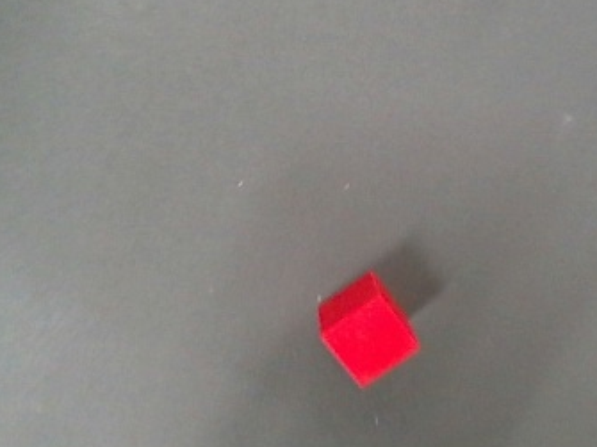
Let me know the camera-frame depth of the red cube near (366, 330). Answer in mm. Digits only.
318

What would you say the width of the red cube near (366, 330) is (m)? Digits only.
0.04

